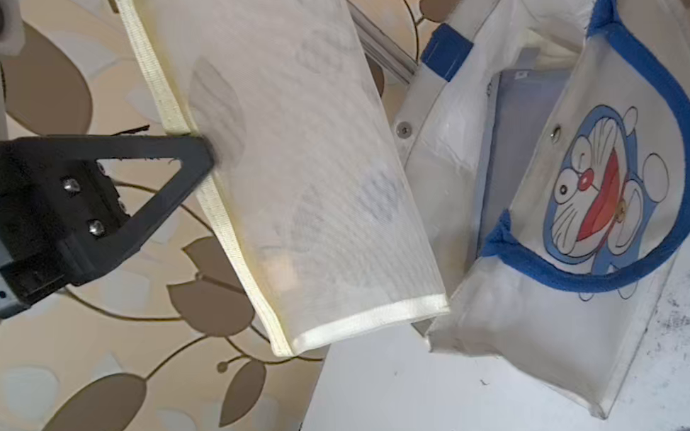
(1) What's the camera depth reading for the point at (18, 224) in millimeters? A rough figure will do.
Solution: 252 millimeters or so.
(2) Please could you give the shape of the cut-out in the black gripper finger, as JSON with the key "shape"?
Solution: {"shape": "triangle"}
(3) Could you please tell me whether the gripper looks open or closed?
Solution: The gripper looks closed.
(4) What's the depth of the pouch at (272, 141) in this frame in millimeters? A rough figure will do.
Solution: The pouch at (272, 141) sits about 281 millimeters away.
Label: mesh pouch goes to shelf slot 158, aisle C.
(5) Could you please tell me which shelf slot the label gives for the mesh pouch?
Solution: The label gives shelf slot 158.
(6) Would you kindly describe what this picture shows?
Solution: A black gripper is at the edge of a pale mesh pouch with yellow trim, beside a white bag with blue trim and a cartoon cat on it, with a leaf-patterned surface behind.
(7) Range to the bag at (533, 331) in millimeters? A rough figure will do.
Solution: Maybe 355 millimeters.
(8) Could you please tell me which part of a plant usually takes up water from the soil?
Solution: The roots
